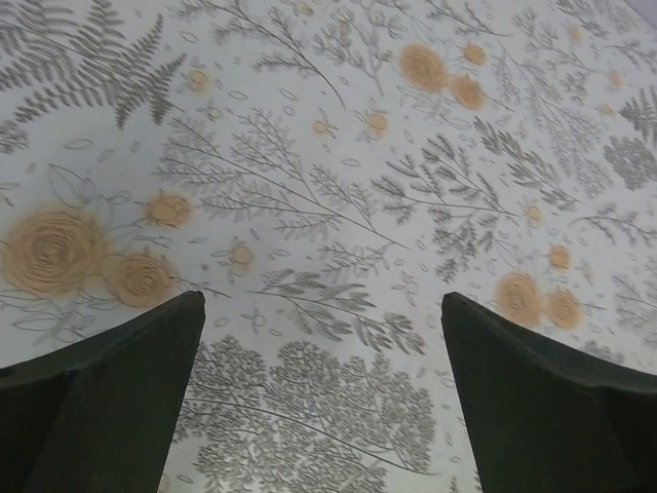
Is the spot at pixel (x=386, y=31) more than 20 centimetres from where the picture was taken? Answer yes or no. Yes
Check the photo: how much farther is the spot at pixel (x=313, y=193) than the spot at pixel (x=217, y=325)? In this image, the spot at pixel (x=313, y=193) is behind the spot at pixel (x=217, y=325) by roughly 3.5 centimetres.
What's the depth to the spot at pixel (x=31, y=142)? The spot at pixel (x=31, y=142) has a depth from the camera of 19.6 centimetres.
Could you estimate how far the spot at pixel (x=442, y=399) is from the camera? The range from the camera to the spot at pixel (x=442, y=399) is 24.0 centimetres.
How far off is the spot at pixel (x=34, y=245) from whoever took this picture? Looking through the camera, the spot at pixel (x=34, y=245) is about 18.7 centimetres away.
From this vantage point, how far off is the spot at pixel (x=253, y=244)? The spot at pixel (x=253, y=244) lies at roughly 22.2 centimetres from the camera.
How much distance lies between the spot at pixel (x=442, y=399) and the spot at pixel (x=313, y=193), point to point? The distance from the spot at pixel (x=442, y=399) to the spot at pixel (x=313, y=193) is 14.7 centimetres.
